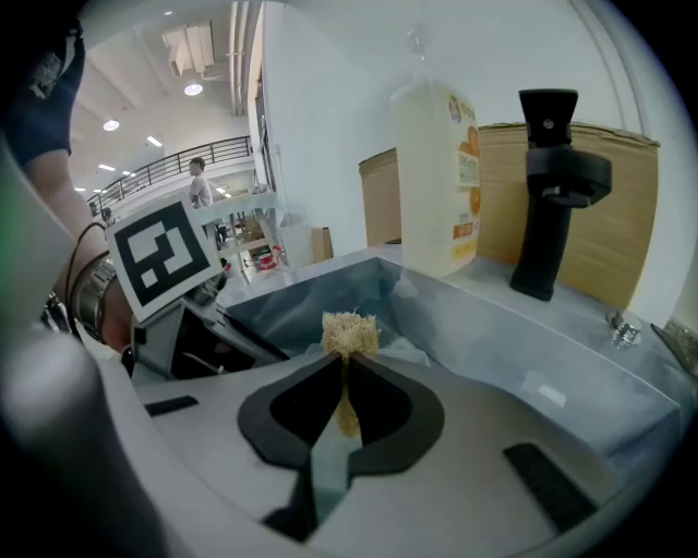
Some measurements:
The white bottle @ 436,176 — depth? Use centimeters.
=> 13.6 centimeters
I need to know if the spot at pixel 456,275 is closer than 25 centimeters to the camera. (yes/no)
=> Yes
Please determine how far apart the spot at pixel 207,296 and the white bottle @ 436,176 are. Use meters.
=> 0.225 meters
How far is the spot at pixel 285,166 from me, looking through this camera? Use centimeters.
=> 125.3 centimeters
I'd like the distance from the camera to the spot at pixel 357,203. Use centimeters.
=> 54.9 centimeters
